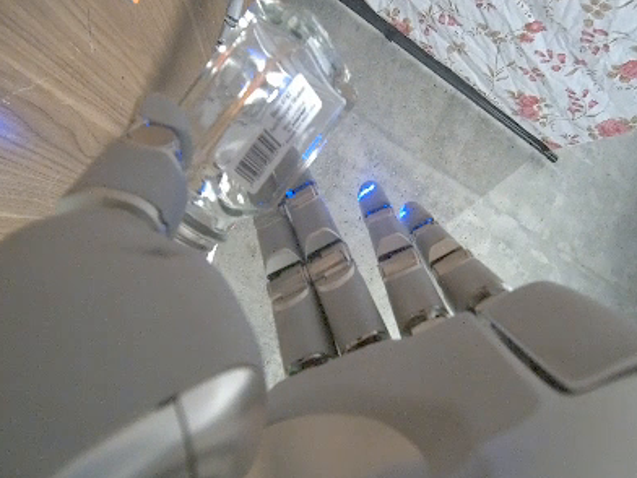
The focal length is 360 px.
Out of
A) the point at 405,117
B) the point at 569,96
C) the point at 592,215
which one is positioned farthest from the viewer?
the point at 592,215

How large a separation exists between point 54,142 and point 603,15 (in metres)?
0.776

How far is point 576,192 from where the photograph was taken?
1099 mm

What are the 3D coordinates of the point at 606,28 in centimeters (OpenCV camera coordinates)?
(48.9, -32.7, 57.7)

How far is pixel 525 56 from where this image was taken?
74.0 centimetres

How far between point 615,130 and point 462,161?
0.367 meters

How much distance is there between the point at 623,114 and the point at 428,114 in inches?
17.92

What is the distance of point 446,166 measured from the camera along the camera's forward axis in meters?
1.026

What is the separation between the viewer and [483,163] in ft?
3.426

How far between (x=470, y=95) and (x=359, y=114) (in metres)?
0.319

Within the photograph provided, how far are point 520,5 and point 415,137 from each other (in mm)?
403

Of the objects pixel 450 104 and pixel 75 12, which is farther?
pixel 450 104

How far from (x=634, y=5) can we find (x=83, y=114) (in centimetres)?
75.6

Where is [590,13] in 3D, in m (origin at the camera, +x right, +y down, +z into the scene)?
(0.454, -0.344, 0.571)

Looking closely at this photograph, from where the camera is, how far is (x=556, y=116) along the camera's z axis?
2.811 ft

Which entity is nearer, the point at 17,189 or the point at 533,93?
the point at 17,189

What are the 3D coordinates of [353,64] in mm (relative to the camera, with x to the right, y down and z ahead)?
(99, -425, 981)

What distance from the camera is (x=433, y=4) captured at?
75.9 centimetres

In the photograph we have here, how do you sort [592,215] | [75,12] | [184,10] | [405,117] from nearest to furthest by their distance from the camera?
[75,12]
[184,10]
[405,117]
[592,215]

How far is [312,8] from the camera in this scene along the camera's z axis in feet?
3.167

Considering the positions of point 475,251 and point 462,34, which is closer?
point 462,34

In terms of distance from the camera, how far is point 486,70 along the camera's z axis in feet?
2.789

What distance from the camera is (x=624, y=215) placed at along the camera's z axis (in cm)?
112.9
